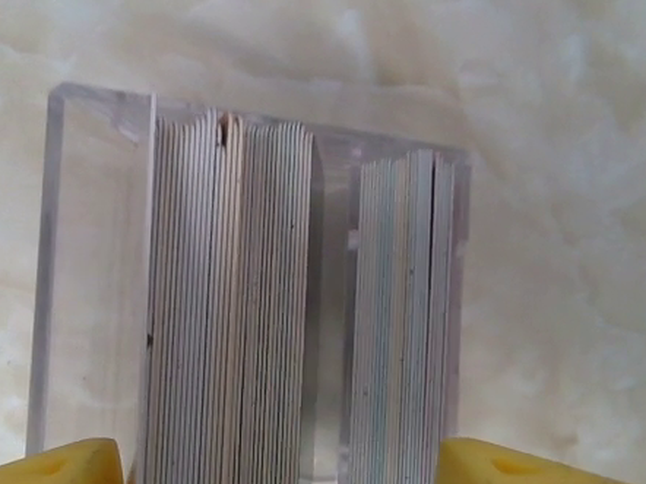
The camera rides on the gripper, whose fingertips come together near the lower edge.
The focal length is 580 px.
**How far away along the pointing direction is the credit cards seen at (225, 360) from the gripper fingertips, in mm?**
Roughly 15 millimetres.

